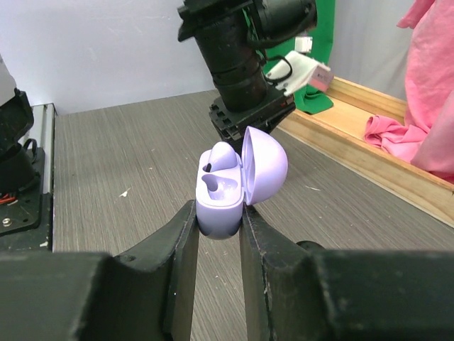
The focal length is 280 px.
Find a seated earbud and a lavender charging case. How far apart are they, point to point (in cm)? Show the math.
Seated earbud: at (223, 156), depth ≈ 13.1 cm
Lavender charging case: at (257, 177), depth ≈ 10.7 cm
Offset in the image plane ≈ 1.6 cm
Depth offset = 13.1 - 10.7 = 2.4 cm
Straight-line distance = √(offset in the image plane² + depth offset²) = √(1.6² + 2.4²) = 2.9 cm
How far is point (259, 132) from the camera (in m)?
0.125
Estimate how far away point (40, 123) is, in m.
0.584
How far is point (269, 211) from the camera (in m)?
0.399
